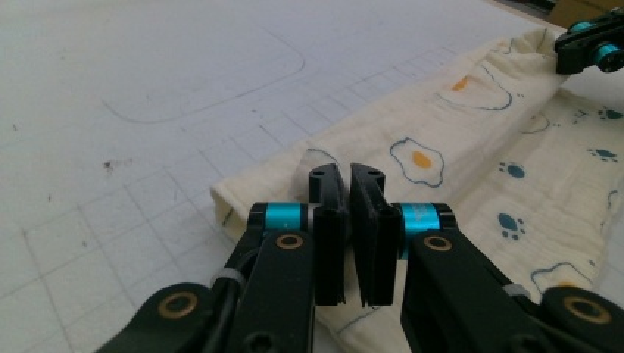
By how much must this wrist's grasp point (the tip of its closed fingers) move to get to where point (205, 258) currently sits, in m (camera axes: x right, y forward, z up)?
(-0.054, 0.019, -0.027)

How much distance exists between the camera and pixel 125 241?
0.435 ft

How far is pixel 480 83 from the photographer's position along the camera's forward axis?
0.239 m

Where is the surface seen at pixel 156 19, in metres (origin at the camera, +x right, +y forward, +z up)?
(-0.131, 0.267, 0.132)

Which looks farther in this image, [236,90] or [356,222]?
[236,90]

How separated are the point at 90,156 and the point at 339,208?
14.3cm

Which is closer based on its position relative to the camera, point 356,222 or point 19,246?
point 356,222

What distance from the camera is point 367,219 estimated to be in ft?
0.273

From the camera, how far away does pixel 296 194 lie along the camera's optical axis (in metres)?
0.133

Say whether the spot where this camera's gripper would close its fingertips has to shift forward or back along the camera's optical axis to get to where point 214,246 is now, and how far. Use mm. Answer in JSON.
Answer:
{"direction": "forward", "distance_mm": 23}

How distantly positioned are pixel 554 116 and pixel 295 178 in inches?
9.27

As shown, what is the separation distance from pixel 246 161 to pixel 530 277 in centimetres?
15.1

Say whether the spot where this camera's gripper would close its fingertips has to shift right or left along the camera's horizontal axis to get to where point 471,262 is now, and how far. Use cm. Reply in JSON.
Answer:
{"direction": "right", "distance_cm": 2.2}

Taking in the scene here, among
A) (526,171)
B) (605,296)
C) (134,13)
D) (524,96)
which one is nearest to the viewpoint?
(605,296)

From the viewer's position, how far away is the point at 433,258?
6.6 cm

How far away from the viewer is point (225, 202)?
11.8cm

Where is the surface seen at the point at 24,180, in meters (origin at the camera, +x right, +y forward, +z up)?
(-0.132, 0.145, -0.002)

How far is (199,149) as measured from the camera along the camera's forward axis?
0.174m

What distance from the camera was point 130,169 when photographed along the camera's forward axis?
0.158m

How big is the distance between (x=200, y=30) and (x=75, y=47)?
0.090 metres

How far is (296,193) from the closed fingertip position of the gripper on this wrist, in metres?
0.025

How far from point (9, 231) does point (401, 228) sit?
15.3 cm

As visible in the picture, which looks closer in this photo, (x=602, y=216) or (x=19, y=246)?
(x=19, y=246)

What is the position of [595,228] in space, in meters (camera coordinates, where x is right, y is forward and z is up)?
(0.157, 0.176, -0.029)

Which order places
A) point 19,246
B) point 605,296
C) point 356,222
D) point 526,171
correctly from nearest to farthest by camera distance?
point 356,222 → point 19,246 → point 605,296 → point 526,171

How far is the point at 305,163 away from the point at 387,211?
0.208ft

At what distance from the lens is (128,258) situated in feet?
0.420
